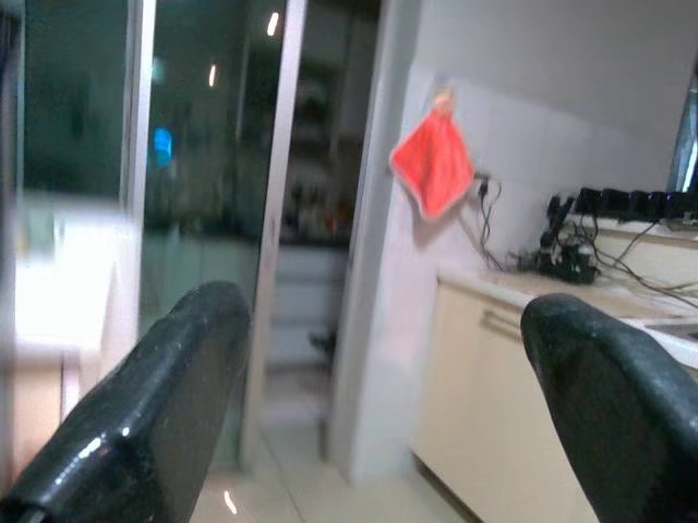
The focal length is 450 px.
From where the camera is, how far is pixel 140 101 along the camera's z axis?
1115 millimetres

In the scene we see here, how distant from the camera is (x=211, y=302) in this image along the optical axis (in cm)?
8.4

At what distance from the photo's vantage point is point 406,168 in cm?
120.7

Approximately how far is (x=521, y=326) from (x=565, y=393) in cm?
2.0

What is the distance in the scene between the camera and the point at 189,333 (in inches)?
2.89

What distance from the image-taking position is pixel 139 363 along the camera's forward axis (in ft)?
0.219

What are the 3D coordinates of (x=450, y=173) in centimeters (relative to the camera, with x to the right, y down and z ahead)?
(27.0, -24.1, 121.6)

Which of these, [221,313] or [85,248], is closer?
[221,313]

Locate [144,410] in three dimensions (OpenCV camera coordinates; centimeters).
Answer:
(-2.8, 2.0, 6.0)

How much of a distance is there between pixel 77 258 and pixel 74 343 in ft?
1.081

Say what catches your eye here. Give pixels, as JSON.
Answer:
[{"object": "glass door", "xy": [206, 163]}]

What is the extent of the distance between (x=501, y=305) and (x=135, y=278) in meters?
0.897

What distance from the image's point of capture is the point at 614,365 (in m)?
0.071

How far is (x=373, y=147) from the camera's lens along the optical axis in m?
1.265

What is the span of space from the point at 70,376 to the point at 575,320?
0.607 meters

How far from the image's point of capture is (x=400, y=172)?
1.207 meters

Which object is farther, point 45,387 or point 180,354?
point 45,387

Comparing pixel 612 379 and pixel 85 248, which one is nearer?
pixel 612 379
